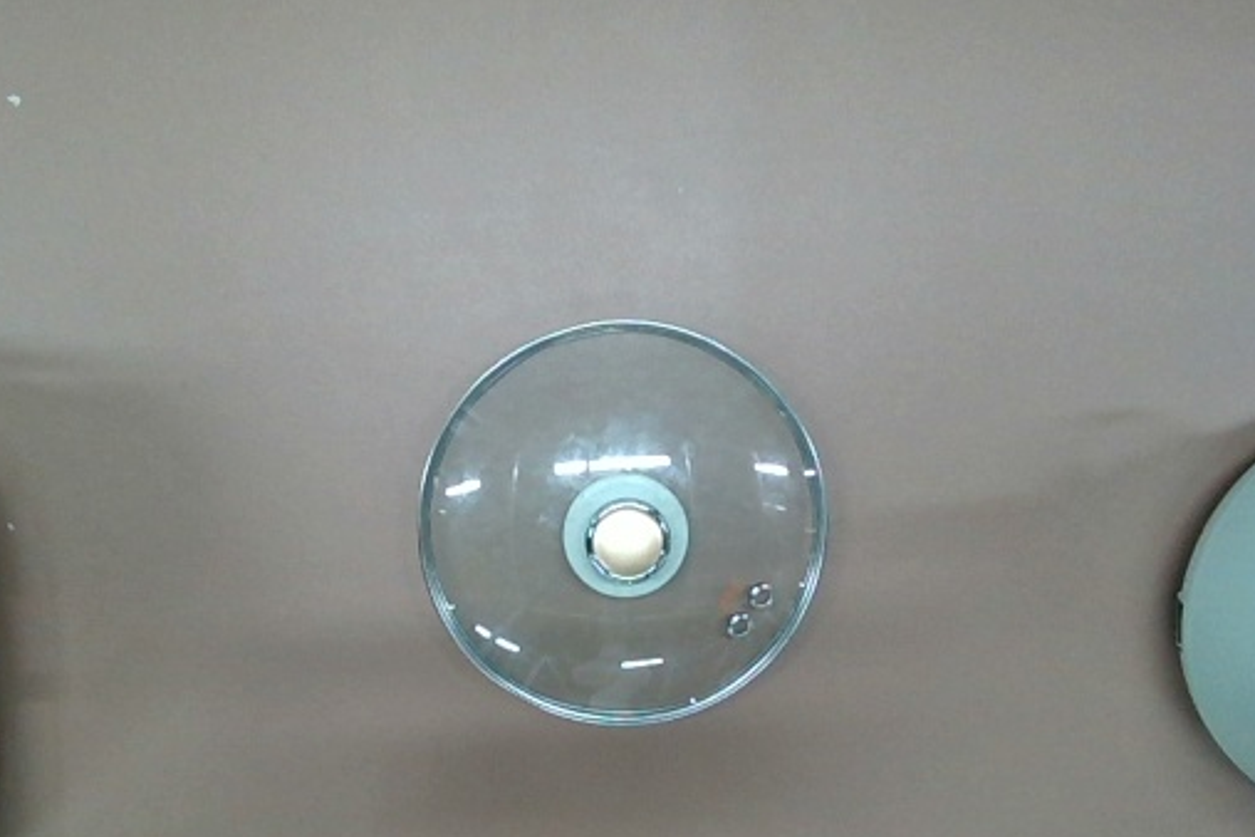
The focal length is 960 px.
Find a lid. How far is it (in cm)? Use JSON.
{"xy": [627, 516], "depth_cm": 52.3}
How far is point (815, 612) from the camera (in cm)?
57.2
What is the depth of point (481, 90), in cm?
53.3
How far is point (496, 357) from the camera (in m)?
0.554
